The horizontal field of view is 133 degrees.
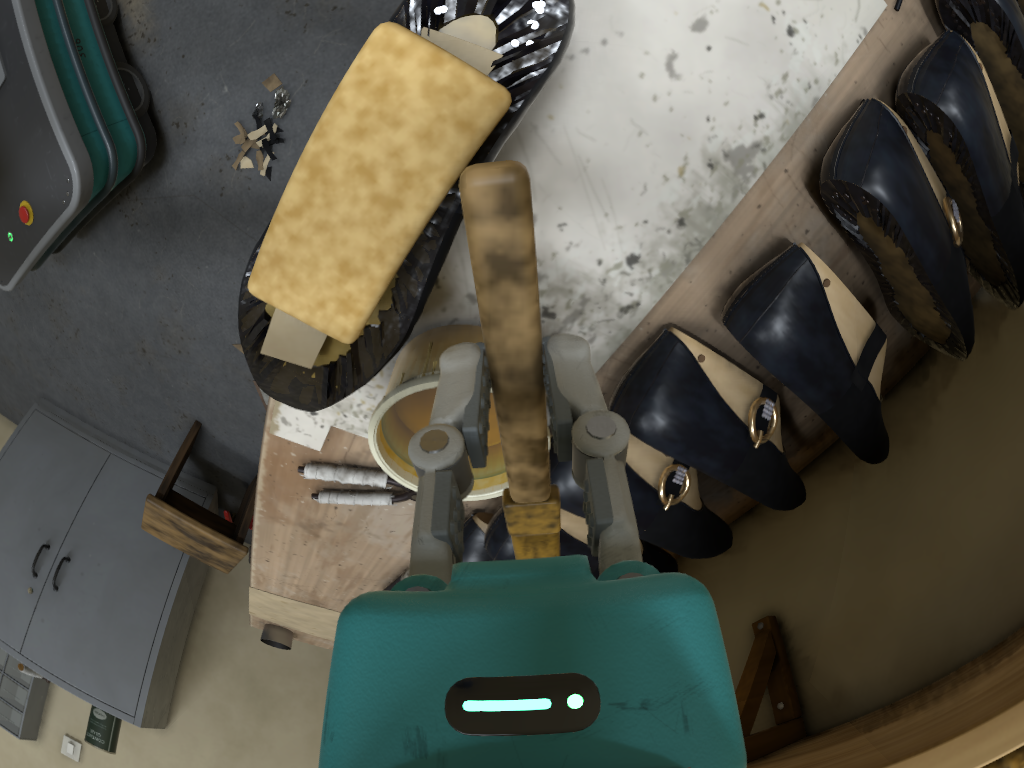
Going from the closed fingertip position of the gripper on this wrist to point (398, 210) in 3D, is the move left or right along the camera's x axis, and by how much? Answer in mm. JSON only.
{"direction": "left", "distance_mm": 38}

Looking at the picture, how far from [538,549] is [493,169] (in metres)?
0.164

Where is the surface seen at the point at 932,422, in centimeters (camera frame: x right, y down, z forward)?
(42.3, 3.9, 29.7)

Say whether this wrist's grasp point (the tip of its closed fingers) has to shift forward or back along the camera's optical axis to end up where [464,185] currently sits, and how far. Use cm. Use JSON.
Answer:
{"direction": "back", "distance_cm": 3.1}

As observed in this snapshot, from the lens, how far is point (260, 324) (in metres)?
0.187

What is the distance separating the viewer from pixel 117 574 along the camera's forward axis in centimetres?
88.6

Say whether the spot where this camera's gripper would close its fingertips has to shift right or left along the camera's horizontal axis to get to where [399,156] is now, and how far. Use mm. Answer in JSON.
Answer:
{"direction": "left", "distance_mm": 36}

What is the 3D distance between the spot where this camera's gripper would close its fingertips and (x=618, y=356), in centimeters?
21.4

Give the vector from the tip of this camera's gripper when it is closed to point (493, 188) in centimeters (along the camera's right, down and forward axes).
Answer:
(-0.5, -4.2, -3.2)

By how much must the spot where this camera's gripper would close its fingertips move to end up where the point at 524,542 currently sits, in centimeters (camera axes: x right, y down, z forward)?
(0.4, 7.1, 6.9)

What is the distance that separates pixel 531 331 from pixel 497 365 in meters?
0.014

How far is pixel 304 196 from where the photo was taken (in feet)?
0.406

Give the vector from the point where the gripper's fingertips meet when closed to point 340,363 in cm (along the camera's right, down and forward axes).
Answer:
(-8.7, -1.1, 8.8)

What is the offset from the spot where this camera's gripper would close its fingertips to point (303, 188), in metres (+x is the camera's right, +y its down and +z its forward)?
(-0.069, -0.064, 0.002)

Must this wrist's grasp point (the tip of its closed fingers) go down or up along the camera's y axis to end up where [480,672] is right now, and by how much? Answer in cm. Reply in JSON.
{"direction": "down", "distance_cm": 3.6}

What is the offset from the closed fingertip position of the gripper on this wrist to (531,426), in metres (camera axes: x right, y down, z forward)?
(0.005, 0.013, 0.017)

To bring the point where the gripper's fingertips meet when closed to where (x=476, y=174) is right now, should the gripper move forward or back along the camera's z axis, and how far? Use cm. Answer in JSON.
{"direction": "back", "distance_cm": 3.3}

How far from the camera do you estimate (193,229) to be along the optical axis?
0.718m

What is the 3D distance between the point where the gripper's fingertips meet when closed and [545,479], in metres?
0.052
